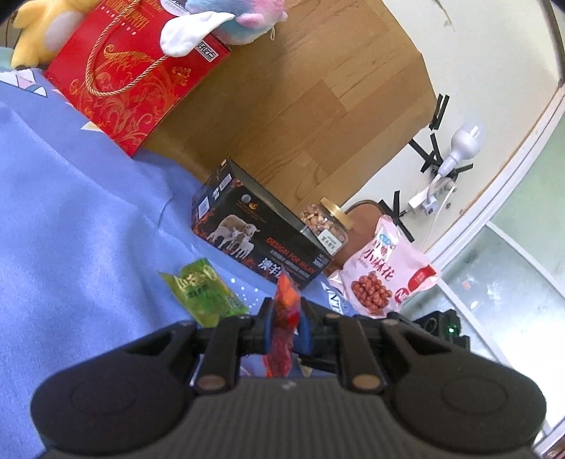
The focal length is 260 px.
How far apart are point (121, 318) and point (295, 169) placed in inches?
17.63

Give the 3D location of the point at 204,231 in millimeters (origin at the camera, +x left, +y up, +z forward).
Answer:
(100, 13, 302)

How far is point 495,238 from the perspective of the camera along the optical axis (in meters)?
0.678

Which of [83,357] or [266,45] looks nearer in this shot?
[83,357]

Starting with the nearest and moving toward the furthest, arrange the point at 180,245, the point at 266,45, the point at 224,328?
the point at 224,328 → the point at 180,245 → the point at 266,45

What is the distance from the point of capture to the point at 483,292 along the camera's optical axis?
0.633 meters

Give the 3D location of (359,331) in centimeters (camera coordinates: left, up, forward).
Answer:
(-2.5, -3.1, 8.8)

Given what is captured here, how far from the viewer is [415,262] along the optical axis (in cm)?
61.5

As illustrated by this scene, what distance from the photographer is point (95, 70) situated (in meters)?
0.209

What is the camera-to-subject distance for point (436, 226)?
2.517 ft

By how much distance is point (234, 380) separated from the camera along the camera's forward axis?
0.062m

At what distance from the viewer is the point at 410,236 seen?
742mm

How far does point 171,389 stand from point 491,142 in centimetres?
98.6

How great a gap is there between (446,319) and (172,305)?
26.2 cm

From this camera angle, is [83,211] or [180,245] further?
[180,245]

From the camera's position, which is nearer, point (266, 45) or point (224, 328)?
point (224, 328)

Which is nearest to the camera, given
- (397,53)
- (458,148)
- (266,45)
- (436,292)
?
(266,45)

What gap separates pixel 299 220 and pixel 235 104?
0.243 metres

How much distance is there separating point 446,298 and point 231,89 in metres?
0.810

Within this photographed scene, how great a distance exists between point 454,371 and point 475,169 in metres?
0.884

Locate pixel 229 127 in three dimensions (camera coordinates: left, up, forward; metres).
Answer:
(0.107, 0.208, 0.435)

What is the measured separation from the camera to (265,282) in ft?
1.173

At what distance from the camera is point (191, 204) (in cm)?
34.5
